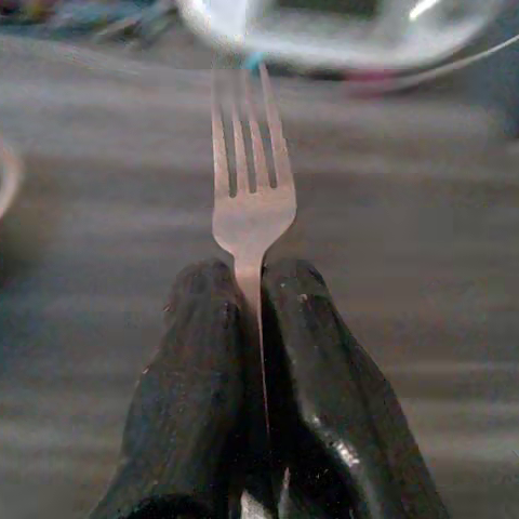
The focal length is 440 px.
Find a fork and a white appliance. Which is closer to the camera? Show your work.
Fork: at (250, 216), depth ≈ 11.4 cm
White appliance: at (334, 35), depth ≈ 33.9 cm
Depths: 11.4 < 33.9
Closer to the camera: fork
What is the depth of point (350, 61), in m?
0.340
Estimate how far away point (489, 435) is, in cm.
12.8
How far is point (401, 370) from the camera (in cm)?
14.4
